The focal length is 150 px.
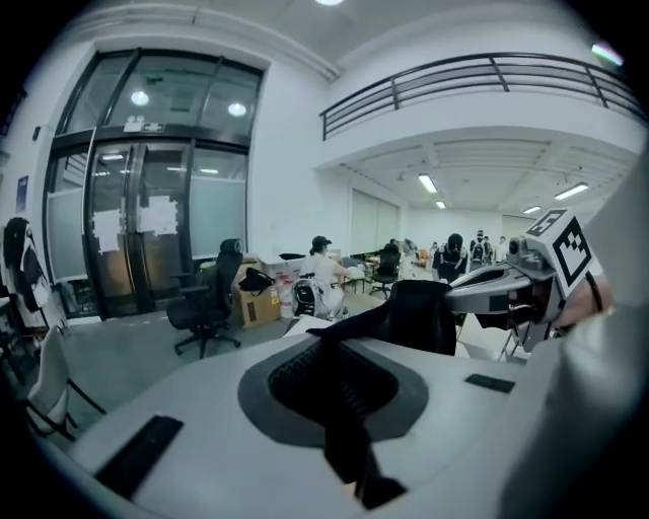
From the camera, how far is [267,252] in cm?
232.4

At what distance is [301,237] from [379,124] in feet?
7.38

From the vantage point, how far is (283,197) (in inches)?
96.89

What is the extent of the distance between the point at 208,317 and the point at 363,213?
13.626 feet

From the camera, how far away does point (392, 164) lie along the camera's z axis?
283.8 cm

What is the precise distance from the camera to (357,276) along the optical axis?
134.34 inches

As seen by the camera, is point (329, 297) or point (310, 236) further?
point (310, 236)

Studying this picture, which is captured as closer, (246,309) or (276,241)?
(246,309)

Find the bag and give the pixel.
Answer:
(420, 314)

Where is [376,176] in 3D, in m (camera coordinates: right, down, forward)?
(1.288, -2.128, 3.689)

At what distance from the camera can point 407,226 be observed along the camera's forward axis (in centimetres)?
582.2

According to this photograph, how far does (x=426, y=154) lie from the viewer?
198.4cm

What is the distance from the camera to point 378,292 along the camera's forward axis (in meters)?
3.54

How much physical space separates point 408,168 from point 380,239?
2623mm

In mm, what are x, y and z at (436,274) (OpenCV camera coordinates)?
(1473, 231, 1826)

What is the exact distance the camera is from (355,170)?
3.44m

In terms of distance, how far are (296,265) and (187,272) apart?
1.68 metres
